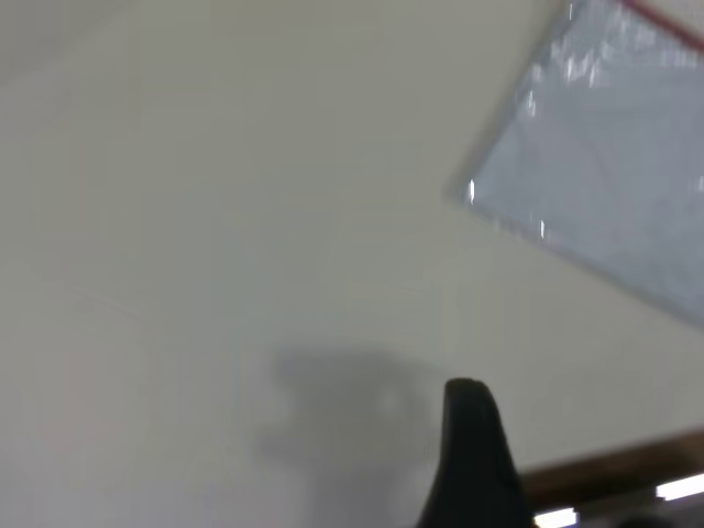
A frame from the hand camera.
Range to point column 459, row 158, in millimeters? About 579 mm
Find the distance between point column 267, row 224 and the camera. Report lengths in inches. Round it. About 23 in
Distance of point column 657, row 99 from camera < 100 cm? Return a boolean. True
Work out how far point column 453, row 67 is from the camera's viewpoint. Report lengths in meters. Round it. About 0.59 m
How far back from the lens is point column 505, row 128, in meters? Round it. About 0.58 m
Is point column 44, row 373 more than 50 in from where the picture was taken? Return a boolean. False
